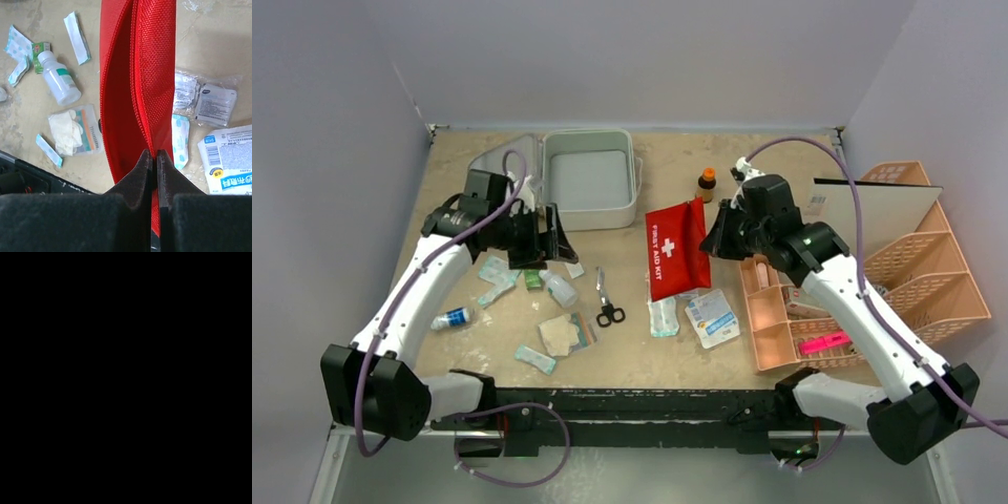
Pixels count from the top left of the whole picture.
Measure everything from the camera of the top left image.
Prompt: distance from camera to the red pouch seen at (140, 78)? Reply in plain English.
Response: About 4.7 in from the camera.

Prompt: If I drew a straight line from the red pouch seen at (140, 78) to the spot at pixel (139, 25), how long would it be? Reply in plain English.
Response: My estimate is 1.0 in.

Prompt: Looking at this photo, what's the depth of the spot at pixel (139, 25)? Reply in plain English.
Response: Approximately 4.5 in.

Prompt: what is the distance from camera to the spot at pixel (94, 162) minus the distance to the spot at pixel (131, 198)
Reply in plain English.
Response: It's 15.3 in farther away.

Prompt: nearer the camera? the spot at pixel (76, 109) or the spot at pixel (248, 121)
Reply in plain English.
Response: I'd say the spot at pixel (248, 121).

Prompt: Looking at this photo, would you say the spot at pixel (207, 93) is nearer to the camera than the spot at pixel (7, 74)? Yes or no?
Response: yes

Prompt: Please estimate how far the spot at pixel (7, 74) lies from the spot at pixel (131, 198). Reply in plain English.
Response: approx 22.9 in

